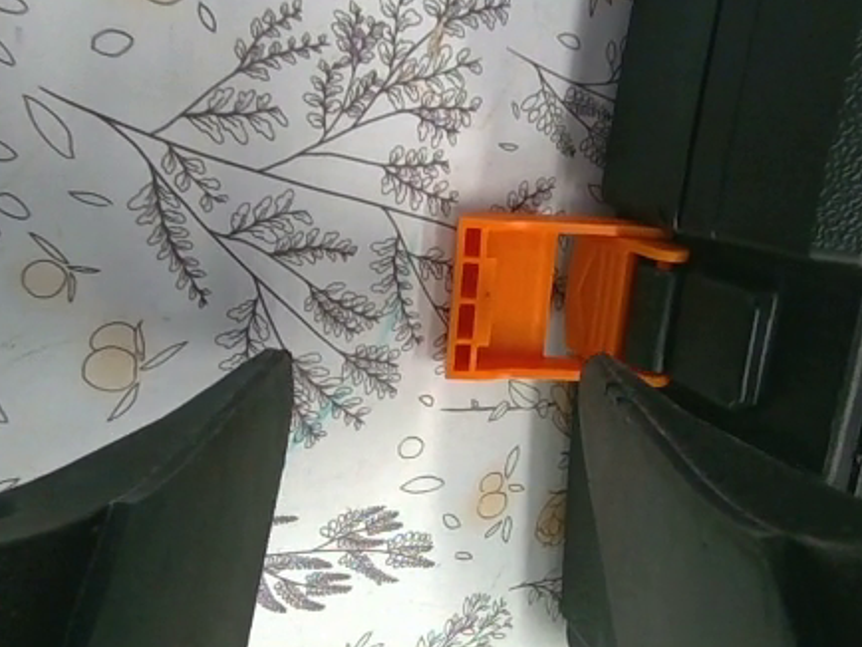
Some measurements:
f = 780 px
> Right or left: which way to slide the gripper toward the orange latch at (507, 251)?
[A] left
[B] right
[B]
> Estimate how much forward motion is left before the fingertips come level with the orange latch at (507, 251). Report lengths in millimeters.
30 mm
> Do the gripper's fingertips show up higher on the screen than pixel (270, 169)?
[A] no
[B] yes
[A]
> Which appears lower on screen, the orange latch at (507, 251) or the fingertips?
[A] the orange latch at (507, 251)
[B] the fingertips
[B]
